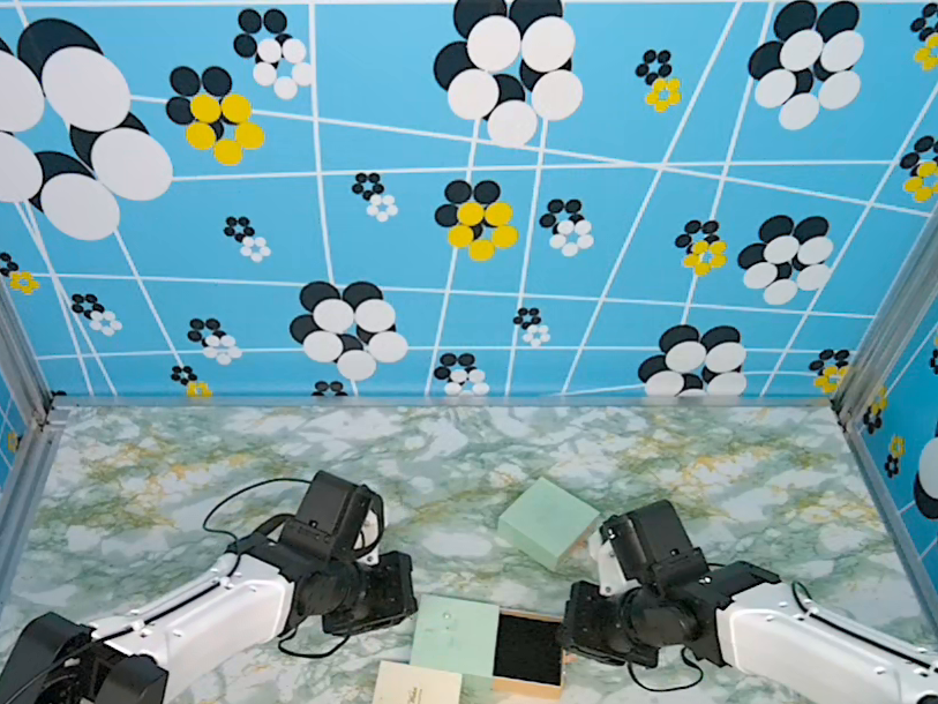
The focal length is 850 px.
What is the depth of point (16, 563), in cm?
107.3
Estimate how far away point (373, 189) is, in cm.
101.8
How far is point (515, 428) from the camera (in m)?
1.20
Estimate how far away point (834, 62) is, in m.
0.90
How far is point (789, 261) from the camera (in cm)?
109.2
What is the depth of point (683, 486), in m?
1.13
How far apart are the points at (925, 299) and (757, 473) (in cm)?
29.9
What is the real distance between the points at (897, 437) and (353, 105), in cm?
85.1
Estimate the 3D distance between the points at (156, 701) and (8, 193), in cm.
76.2
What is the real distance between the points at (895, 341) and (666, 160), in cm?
43.3
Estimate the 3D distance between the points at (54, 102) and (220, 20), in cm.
20.9
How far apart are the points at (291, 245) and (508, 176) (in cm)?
28.2
